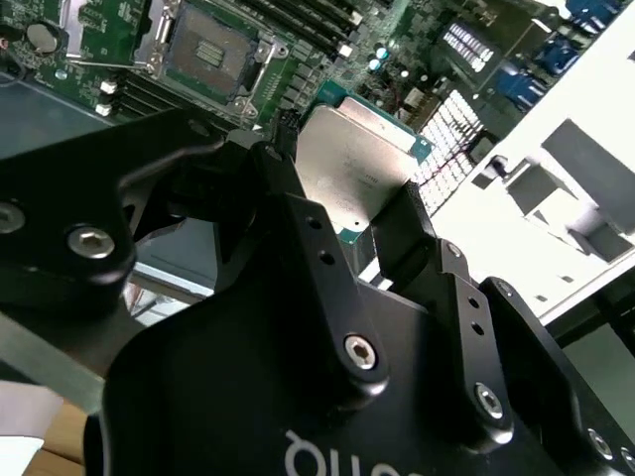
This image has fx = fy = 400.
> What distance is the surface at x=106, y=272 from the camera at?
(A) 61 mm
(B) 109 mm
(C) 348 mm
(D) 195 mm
A
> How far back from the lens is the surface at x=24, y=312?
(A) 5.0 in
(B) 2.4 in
B
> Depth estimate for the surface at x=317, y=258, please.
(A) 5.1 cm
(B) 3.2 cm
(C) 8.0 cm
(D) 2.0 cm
C
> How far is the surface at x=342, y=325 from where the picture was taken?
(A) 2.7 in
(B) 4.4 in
A
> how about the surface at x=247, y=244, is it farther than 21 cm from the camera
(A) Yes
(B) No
B
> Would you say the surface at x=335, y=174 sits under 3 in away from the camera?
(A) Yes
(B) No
B
